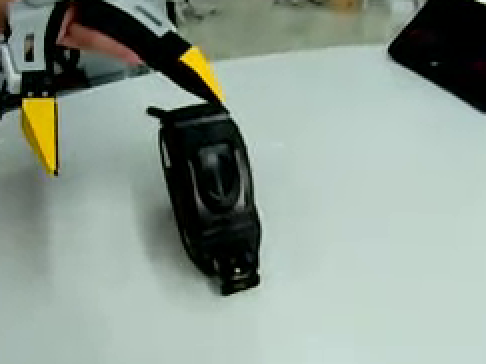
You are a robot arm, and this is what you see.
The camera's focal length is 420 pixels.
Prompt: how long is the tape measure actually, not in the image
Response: roughly 109 mm

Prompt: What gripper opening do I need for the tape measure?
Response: roughly 48 mm

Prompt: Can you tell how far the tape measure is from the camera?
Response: roughly 226 mm

